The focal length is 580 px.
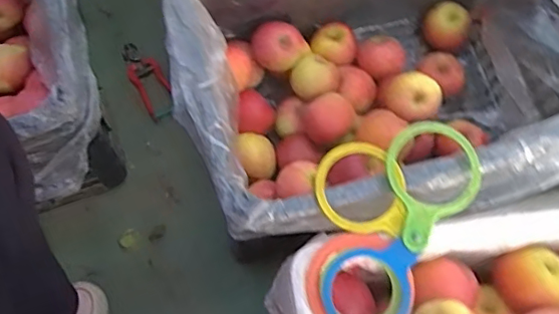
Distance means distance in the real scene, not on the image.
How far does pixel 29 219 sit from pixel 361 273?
0.37 m

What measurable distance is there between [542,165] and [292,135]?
1.107ft

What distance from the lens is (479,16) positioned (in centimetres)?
89.0

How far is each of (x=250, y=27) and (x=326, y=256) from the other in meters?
0.40

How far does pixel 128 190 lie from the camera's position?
0.88 metres

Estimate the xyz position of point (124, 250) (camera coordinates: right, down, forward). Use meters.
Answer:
(-0.228, 0.138, 0.845)

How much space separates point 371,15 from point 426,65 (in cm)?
12.2

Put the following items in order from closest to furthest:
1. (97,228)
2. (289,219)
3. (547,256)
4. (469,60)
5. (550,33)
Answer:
(289,219) → (547,256) → (550,33) → (97,228) → (469,60)

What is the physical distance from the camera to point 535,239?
0.63 metres

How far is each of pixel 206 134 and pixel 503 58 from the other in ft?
1.51

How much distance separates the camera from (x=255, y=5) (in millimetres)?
788

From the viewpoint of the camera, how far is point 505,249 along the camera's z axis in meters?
0.64

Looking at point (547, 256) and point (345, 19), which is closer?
point (547, 256)

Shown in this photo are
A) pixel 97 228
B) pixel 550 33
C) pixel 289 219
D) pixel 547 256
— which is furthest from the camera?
pixel 97 228

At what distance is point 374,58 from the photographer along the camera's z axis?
0.88m

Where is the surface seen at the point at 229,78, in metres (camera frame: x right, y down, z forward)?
(-0.060, -0.094, 0.684)

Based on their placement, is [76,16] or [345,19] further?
[345,19]

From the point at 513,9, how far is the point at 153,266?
2.044 feet

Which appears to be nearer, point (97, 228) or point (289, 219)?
point (289, 219)

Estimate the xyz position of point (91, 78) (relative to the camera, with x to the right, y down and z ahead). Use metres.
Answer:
(-0.216, -0.090, 0.653)

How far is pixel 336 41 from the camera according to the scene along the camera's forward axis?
88.0 centimetres

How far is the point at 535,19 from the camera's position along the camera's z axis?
2.473 ft

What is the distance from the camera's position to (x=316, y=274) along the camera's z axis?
0.58 m
